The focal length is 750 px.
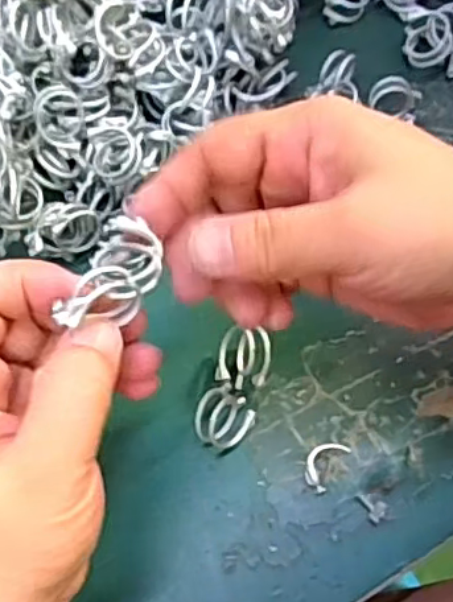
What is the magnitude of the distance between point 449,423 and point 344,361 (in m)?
0.053

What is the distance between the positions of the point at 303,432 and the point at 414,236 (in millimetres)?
129

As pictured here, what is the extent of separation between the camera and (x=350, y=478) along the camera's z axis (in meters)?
0.312

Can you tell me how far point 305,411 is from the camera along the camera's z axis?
325 millimetres

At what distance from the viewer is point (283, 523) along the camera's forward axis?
306mm

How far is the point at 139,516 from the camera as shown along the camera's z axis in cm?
31.1

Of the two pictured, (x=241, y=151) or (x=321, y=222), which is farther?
(x=241, y=151)

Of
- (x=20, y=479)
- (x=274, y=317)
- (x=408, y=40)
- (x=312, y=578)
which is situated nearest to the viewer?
(x=20, y=479)

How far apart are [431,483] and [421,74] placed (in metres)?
0.209

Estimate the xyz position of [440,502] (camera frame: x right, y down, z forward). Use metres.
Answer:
(0.090, 0.084, 0.307)

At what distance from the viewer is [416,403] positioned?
32.4 centimetres

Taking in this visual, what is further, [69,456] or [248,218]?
[248,218]

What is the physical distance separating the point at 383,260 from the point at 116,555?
0.171 m

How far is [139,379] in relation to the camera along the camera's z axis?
0.250m

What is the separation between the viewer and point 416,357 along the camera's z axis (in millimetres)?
333

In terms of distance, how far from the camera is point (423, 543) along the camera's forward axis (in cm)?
30.2

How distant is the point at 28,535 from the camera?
21.2 centimetres

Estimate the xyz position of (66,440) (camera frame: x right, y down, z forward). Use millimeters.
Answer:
(-45, 40, 212)

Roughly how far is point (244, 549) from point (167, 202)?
146mm

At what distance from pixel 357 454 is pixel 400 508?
1.13 inches

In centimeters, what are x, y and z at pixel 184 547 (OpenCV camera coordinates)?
(-1.8, 10.3, 30.5)

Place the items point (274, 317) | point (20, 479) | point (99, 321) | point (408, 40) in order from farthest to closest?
1. point (408, 40)
2. point (274, 317)
3. point (99, 321)
4. point (20, 479)

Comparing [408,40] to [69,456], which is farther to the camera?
[408,40]
